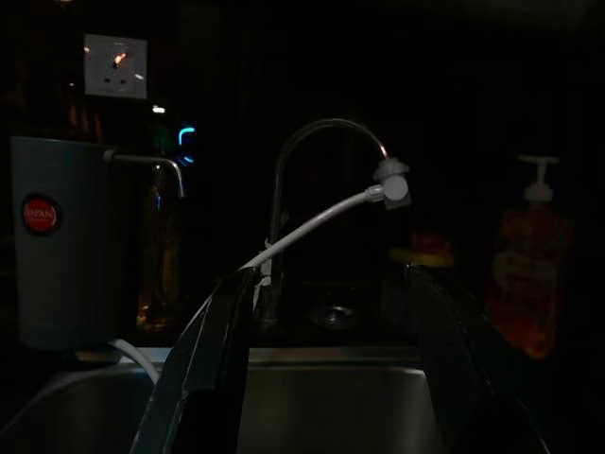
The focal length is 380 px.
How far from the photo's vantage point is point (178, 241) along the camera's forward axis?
20.35 inches

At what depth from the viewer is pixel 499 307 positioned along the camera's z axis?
0.530 meters

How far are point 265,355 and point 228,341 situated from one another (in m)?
0.453

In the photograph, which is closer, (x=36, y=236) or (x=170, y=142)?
(x=36, y=236)

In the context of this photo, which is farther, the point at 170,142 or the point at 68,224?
the point at 170,142

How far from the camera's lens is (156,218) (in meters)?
0.496

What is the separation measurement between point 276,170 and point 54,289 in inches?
11.82

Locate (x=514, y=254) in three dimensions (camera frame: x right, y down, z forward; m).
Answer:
(0.289, 0.050, 0.523)

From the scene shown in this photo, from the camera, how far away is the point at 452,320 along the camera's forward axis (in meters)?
0.079

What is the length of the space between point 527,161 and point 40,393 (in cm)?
66.1

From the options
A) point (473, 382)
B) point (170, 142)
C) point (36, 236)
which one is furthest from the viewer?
point (170, 142)

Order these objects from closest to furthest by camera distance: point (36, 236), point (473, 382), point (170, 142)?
point (473, 382) → point (36, 236) → point (170, 142)

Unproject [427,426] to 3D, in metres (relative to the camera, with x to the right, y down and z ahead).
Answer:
(0.160, 0.266, 0.489)

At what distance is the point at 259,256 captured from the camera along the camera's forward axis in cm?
44.5

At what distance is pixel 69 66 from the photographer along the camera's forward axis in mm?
535

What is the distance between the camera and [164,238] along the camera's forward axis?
0.502m

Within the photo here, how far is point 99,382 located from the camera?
17.53 inches

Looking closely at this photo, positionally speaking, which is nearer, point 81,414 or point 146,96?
point 81,414

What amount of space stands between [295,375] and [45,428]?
10.68 inches

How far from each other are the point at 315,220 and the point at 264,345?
0.188m

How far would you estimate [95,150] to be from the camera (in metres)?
0.423

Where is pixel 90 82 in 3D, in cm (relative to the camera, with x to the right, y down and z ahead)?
(-30.0, -19.1, 54.1)

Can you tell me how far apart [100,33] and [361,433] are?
2.136 feet
